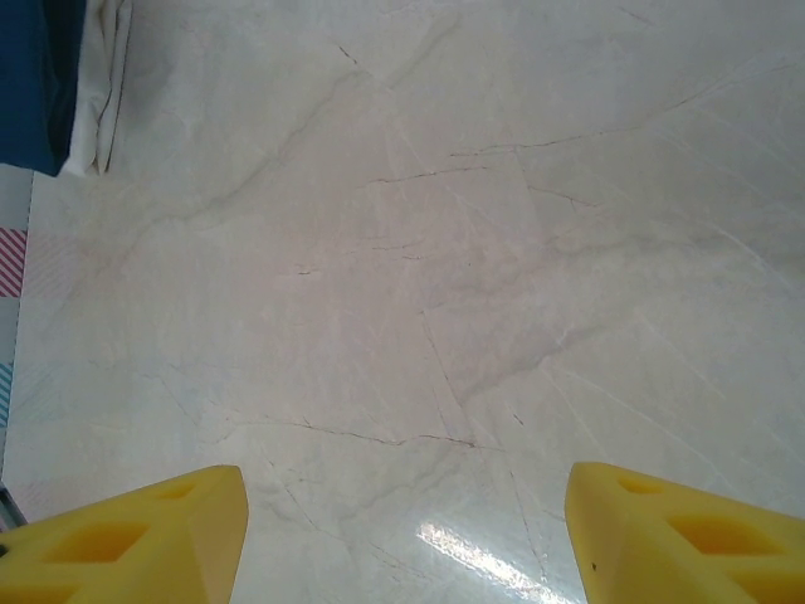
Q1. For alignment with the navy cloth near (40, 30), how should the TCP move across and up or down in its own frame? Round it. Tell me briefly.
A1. 9 inches to the left and 4 inches up, roughly.

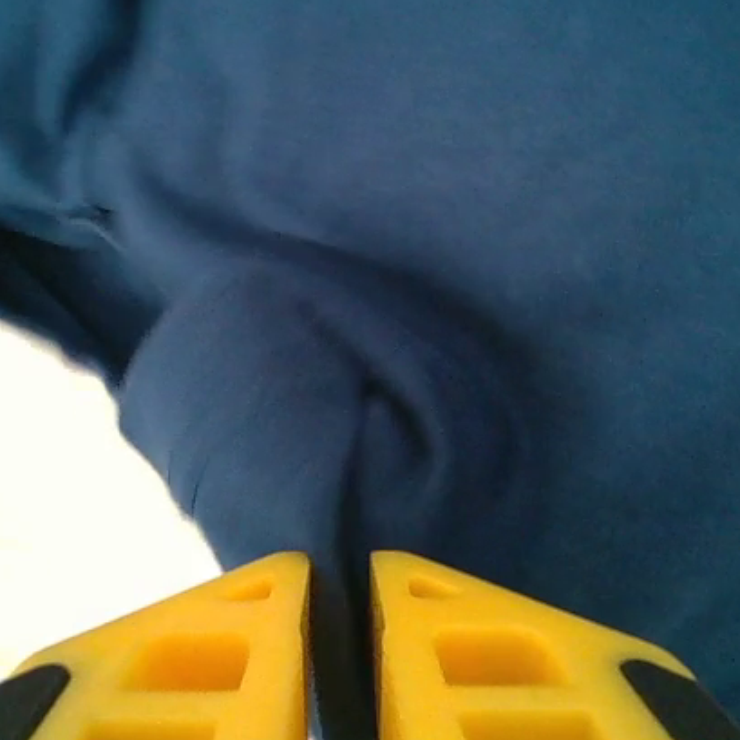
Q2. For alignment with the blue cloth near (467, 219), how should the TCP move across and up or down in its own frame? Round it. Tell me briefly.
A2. 1 inch to the right and 1 inch up, roughly.

